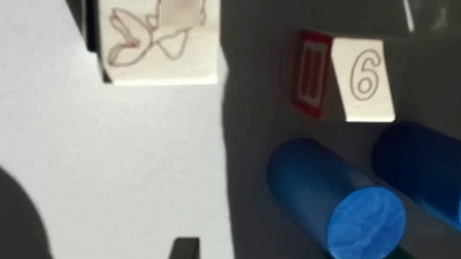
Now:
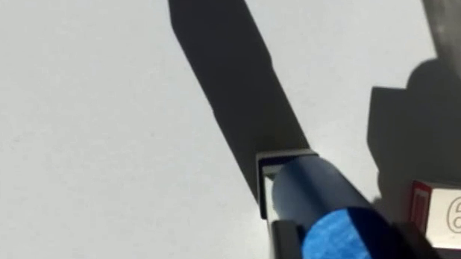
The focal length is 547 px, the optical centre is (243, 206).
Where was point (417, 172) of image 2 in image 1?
[309, 11]
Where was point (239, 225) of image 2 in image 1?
[52, 66]
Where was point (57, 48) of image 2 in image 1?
out of view
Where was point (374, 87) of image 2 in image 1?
out of view
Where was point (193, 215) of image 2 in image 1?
out of view
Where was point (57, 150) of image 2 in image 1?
out of view
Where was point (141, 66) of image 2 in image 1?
out of view
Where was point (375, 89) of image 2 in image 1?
out of view
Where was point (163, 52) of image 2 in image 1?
out of view
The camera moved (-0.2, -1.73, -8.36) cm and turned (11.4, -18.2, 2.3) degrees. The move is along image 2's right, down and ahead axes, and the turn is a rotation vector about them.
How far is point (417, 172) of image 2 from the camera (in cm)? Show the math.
In image 1: (309, 11)
Lens distortion: small
Corrected for the turn = (309, 11) rotated by (-11.4, 18.2, -2.3) degrees = (484, 110)
Shift in x = 484 - 417 = 67 px
Pixels from centre = 484 - 243 = 241 px
Depth = (focal length × move right - pixels from centre × move ahead) / shift = (547 × (-0.2) - 241 × (-8.36)) / 67 = (-109.4 - (-2014.76)) / 67 = 1905.36 / 67 = 28.4 cm
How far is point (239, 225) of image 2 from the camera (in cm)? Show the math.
In image 1: (52, 66)
Lens distortion: small
Corrected for the turn = (52, 66) rotated by (-11.4, 18.2, -2.3) degrees = (233, 187)
Shift in y = 187 - 225 = -38 px
Pixels from centre = 187 - 206 = -19 px
Depth = (focal length × move down - pixels from centre × move ahead) / shift = (547 × (-1.73) - (-19) × (-8.36)) / (-38) = (-946.31 - 158.84) / (-38) = -1105.15 / (-38) = 29.1 cm
